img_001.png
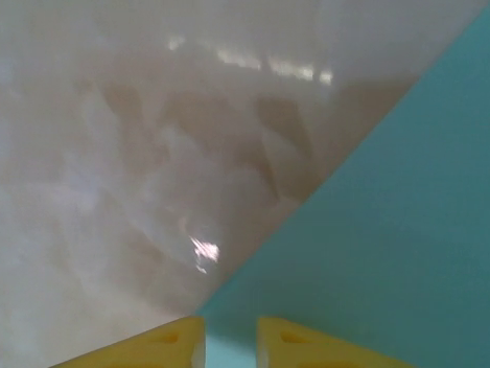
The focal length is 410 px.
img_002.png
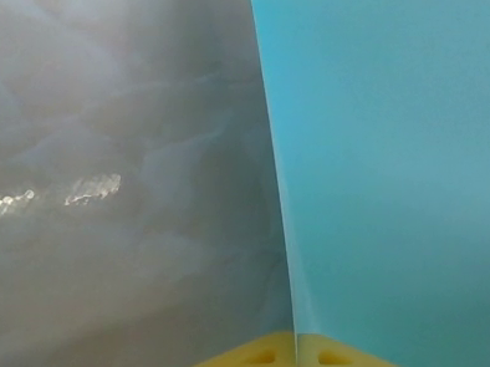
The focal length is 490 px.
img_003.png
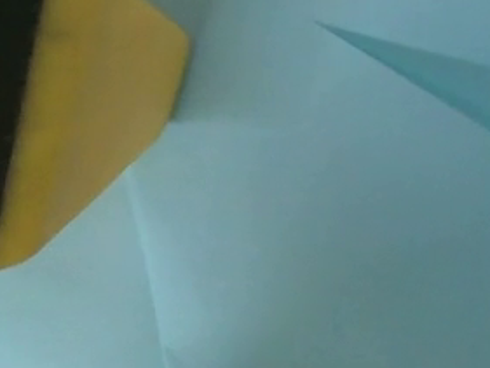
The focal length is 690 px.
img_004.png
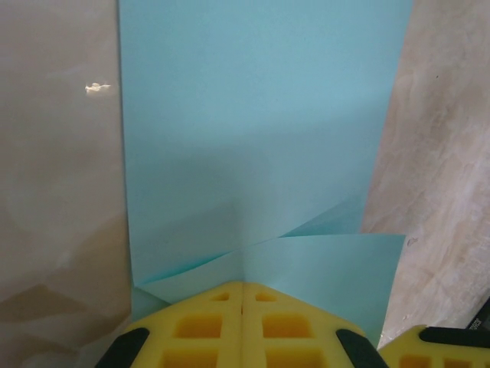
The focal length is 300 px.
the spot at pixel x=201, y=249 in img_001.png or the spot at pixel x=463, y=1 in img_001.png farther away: The spot at pixel x=201, y=249 in img_001.png
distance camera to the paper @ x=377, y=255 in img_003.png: 9.7 cm
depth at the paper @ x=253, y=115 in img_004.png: 7.5 cm
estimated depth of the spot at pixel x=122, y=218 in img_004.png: 6.4 cm
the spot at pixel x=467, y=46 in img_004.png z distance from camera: 14.0 cm
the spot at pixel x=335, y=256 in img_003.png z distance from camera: 9.9 cm
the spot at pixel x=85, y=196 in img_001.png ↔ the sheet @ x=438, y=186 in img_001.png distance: 8.3 cm
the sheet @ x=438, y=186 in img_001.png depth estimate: 7.9 cm
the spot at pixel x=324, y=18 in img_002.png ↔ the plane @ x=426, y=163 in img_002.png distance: 3.8 cm
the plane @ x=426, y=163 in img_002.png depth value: 10.3 cm
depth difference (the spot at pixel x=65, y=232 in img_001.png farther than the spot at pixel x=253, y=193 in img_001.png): 2.1 cm
